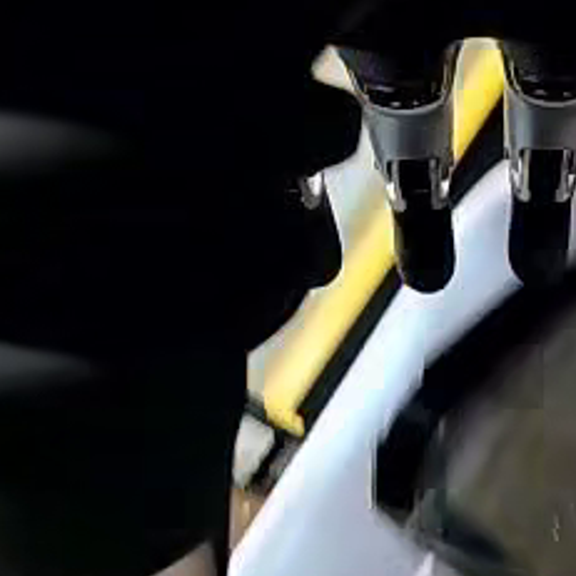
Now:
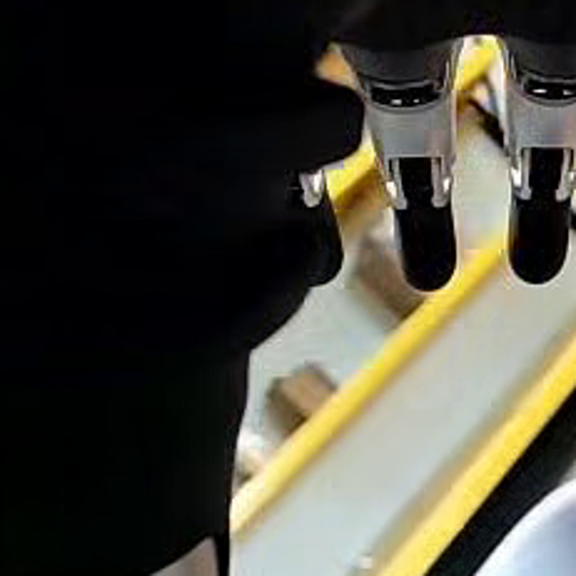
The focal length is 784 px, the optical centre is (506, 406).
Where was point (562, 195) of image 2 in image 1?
on the gripper
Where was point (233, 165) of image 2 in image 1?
on the gripper
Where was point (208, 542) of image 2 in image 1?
on the gripper
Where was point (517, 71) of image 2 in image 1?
on the gripper
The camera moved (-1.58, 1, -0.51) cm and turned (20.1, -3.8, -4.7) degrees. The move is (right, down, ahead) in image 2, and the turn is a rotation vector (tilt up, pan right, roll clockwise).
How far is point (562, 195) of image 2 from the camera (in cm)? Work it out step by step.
In image 1: it moves with the camera, so can't triangulate
Depth ≈ 16.7 cm
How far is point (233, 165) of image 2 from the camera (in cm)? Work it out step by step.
In image 1: it moves with the camera, so can't triangulate
Depth ≈ 5.5 cm
